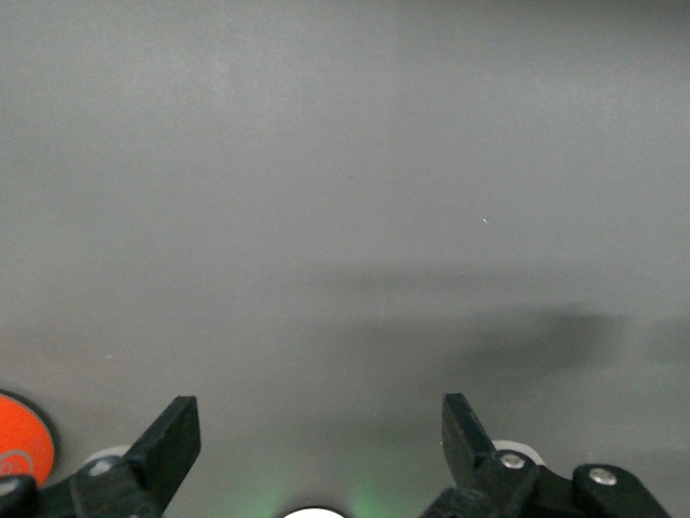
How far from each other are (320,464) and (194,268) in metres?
0.35

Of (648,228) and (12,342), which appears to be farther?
(648,228)

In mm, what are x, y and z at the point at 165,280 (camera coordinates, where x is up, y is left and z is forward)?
(-22, 242, 552)

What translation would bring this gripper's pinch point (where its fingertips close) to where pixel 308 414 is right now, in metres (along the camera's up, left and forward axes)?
(-0.161, 0.048, 0.453)

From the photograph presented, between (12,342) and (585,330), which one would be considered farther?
(585,330)

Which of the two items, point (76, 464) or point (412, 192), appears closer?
point (412, 192)

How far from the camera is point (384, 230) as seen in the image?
0.56m

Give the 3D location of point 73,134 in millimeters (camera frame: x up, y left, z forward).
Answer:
(156, 331, 499)

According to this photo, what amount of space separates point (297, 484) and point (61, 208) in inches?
20.15

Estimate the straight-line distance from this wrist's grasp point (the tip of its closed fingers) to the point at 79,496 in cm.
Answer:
8.7

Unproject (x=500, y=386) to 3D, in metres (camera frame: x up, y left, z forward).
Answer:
(-0.187, -0.231, 0.632)

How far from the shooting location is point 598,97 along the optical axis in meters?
0.54

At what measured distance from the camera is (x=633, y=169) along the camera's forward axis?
0.57 m

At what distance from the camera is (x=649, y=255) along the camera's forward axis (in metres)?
0.60

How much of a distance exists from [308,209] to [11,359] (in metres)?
0.45

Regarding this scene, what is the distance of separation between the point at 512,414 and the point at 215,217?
52.9 centimetres

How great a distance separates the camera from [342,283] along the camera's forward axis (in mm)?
572

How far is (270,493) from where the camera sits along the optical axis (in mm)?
645

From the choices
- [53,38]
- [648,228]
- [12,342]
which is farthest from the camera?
[648,228]

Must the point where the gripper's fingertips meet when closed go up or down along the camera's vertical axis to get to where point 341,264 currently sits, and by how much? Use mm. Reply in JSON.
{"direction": "up", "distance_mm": 61}

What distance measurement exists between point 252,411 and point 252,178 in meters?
0.33

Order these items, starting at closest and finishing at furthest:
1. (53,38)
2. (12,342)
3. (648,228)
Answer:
(53,38)
(12,342)
(648,228)

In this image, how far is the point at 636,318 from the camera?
624 mm

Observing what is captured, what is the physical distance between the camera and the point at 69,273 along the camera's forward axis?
0.54 meters

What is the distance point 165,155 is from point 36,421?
1.325 ft

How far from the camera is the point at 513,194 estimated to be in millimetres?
563

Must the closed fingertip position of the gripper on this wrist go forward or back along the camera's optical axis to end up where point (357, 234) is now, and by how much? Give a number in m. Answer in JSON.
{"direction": "forward", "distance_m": 0.393}
